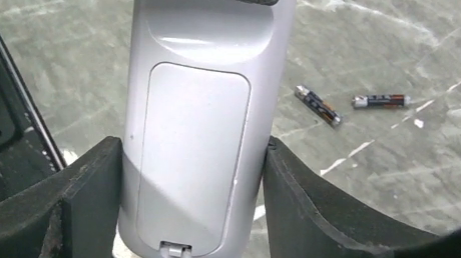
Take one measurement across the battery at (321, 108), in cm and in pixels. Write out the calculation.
Real size ≈ 4.3 cm
Edges: (296, 87), (339, 123)
Size in pixels = √((339 − 296)² + (123 − 87)²) = 56 px
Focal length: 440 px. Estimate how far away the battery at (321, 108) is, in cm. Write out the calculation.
Depth = focal length × real size ÷ size in pixels = 440 × 4.3 ÷ 56 = 33.8 cm
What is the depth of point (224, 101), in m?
0.119
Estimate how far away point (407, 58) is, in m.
0.353
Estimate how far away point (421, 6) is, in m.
0.365
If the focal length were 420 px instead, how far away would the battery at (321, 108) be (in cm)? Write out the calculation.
Depth = focal length × real size ÷ size in pixels = 420 × 4.3 ÷ 56 = 32.2 cm
